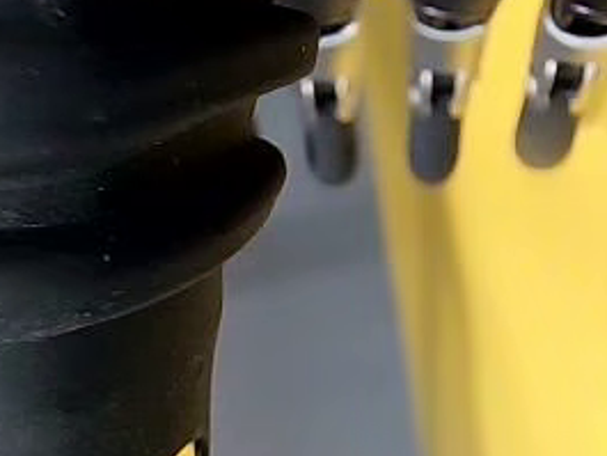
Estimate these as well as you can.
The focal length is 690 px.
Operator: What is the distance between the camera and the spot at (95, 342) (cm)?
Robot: 7.0 cm, roughly.
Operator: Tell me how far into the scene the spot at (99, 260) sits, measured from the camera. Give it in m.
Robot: I'd estimate 0.062 m.
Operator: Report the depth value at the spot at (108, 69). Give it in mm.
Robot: Close to 53 mm.
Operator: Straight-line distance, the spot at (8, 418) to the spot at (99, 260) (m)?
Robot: Around 0.023 m.
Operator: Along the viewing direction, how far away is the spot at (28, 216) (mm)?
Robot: I'd estimate 61 mm.
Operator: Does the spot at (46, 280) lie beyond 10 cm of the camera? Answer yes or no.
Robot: No
